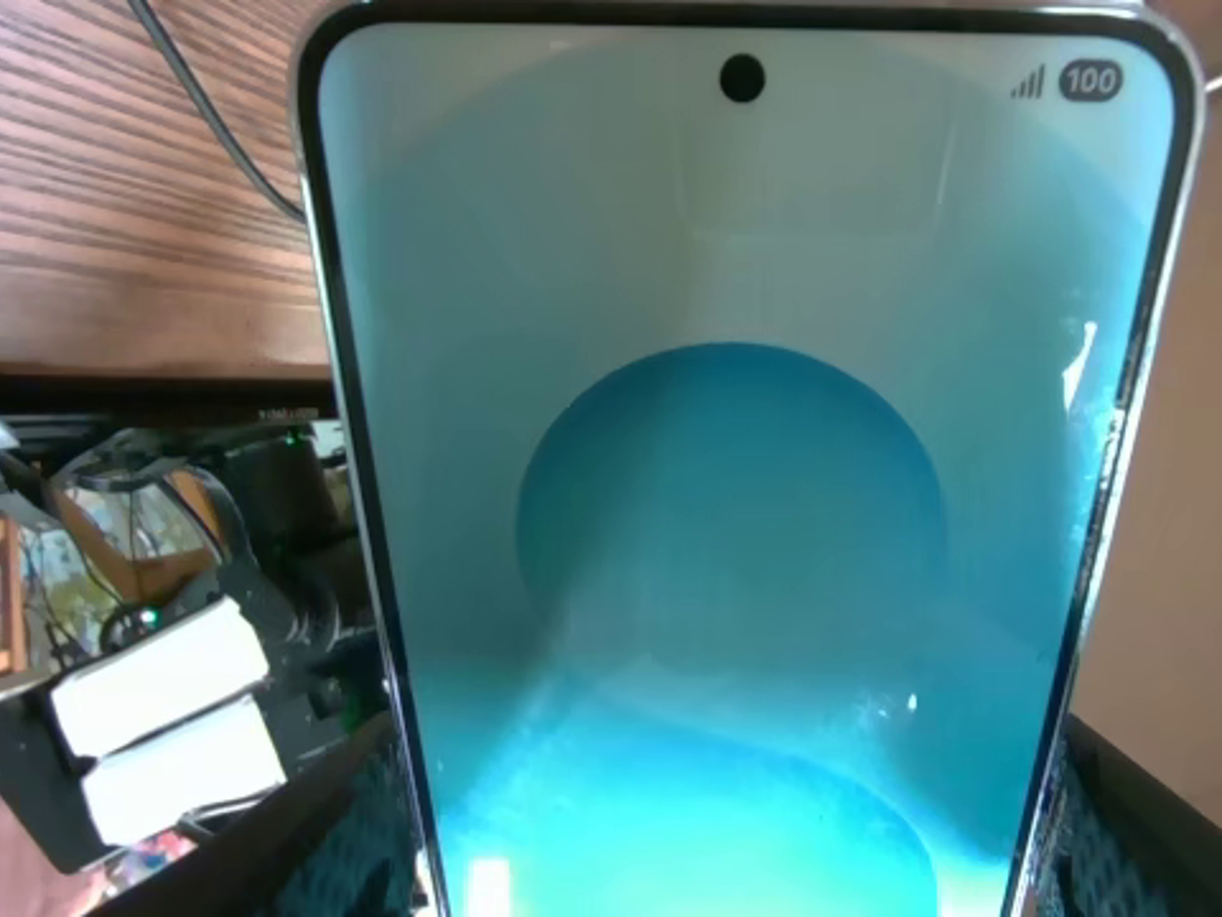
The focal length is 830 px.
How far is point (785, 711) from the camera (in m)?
0.084
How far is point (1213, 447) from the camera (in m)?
0.814
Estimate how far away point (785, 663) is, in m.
0.082
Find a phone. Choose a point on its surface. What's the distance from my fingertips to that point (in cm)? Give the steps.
Where the fingertips would meet: at (727, 752), depth ≈ 9.5 cm
Phone: at (742, 245), depth ≈ 6.8 cm
Forward = object depth - fingertip depth = 6.8 - 9.5 = -2.7 cm
Right of the fingertips ≈ 0.2 cm
Down from the fingertips ≈ -5.1 cm
Distance = √(forward² + right² + down²) = √((-2.7)² + 0.2² + (-5.1)²) = 5.8 cm
